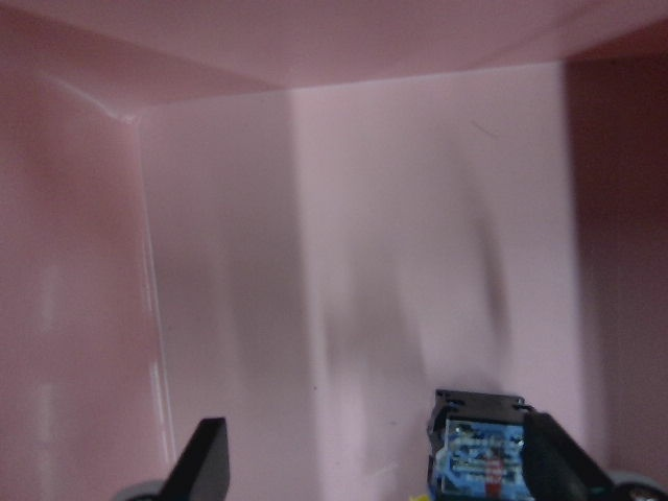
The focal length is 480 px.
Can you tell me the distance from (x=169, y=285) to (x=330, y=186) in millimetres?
72

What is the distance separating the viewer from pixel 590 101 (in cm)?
16.9

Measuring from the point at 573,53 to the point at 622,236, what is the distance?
0.215 feet

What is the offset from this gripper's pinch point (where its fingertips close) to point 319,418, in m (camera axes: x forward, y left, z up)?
(0.024, 0.018, -0.005)

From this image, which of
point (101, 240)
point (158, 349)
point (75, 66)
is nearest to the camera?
point (75, 66)

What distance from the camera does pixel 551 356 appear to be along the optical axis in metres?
0.18

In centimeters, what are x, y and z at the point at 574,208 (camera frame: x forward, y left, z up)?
(17.2, -8.5, 1.6)

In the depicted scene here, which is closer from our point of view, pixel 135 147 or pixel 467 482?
pixel 467 482

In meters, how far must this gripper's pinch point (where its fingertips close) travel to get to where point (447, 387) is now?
0.04

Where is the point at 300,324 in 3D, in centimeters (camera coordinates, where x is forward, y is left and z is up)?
(18.2, 1.3, -2.7)

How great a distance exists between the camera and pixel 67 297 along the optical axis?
0.478 feet

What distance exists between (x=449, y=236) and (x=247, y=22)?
0.319 feet

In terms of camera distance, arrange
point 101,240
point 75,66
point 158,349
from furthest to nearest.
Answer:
point 158,349 → point 101,240 → point 75,66

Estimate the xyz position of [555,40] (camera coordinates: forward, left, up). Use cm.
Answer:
(15.4, -7.0, 6.7)

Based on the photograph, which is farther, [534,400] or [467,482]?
[534,400]

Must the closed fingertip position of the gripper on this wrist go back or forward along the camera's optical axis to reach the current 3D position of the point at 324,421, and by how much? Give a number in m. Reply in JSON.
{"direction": "forward", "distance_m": 0.023}

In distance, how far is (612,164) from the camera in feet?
0.56

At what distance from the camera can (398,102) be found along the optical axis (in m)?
0.17

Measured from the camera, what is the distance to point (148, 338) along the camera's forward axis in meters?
0.18

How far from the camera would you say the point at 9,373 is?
0.403 ft

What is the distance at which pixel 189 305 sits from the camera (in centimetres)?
18.5

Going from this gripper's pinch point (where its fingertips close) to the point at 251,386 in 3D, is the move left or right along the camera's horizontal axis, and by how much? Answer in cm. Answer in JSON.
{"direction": "left", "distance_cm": 4.4}

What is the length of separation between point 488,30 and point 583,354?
11.6cm

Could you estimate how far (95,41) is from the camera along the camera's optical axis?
0.13 m

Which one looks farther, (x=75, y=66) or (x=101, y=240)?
(x=101, y=240)

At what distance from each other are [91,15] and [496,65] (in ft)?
0.42

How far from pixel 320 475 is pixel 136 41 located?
16.1 centimetres
